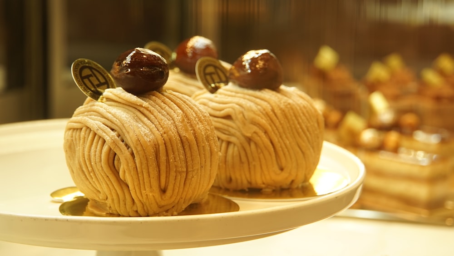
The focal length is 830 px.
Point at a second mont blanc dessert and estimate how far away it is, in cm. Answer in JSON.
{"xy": [264, 128], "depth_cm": 42.3}
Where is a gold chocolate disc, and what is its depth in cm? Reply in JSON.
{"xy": [91, 77], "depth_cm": 40.0}
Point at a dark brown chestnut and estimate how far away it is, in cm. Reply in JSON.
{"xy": [140, 71], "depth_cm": 37.8}
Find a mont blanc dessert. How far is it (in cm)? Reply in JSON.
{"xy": [141, 143], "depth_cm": 36.2}
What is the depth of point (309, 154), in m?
0.434
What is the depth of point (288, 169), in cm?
42.7
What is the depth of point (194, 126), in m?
0.381
